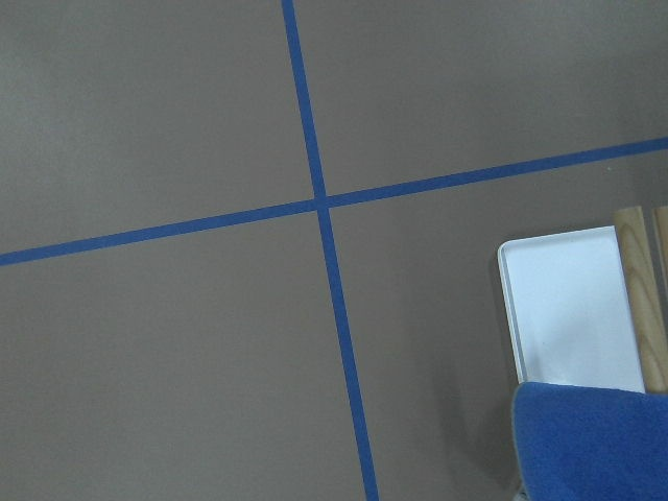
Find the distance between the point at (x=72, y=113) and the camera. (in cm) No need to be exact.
42 centimetres, roughly.
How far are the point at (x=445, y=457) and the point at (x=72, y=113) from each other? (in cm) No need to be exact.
About 43 centimetres apart.
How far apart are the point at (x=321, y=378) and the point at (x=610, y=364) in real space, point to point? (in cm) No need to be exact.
It's about 23 centimetres.
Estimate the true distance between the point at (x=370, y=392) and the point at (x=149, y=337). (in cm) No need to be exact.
~19 centimetres
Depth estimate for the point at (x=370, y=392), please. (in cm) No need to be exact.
40 centimetres.
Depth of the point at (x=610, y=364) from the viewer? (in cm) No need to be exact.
Around 39 centimetres.
